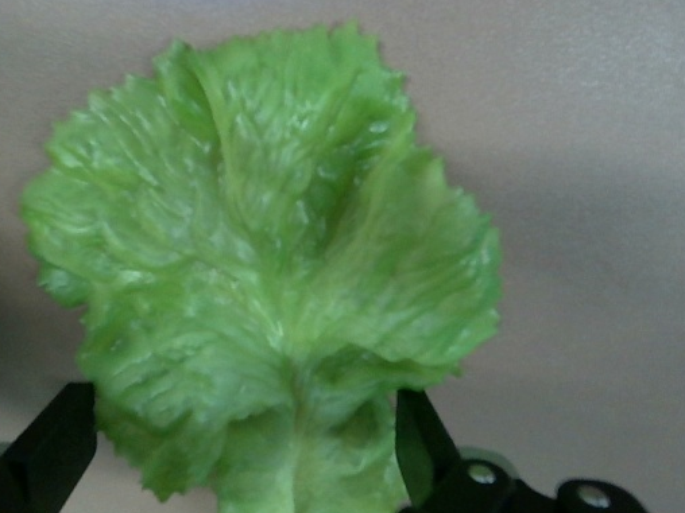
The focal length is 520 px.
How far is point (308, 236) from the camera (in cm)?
12.3
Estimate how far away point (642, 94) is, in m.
0.128
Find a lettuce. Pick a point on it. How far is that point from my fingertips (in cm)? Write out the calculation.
Where the fingertips would meet: pixel (250, 399), depth ~ 16.4 cm
Lettuce: pixel (267, 288), depth ~ 12.4 cm
Forward = object depth - fingertip depth = 12.4 - 16.4 = -4.0 cm
Right of the fingertips ~ 0.7 cm
Down from the fingertips ~ -4.1 cm
Total distance = sqrt(forward**2 + right**2 + down**2) = sqrt((-4.0)**2 + 0.7**2 + (-4.1)**2) = 5.8 cm
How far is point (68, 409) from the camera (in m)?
0.133
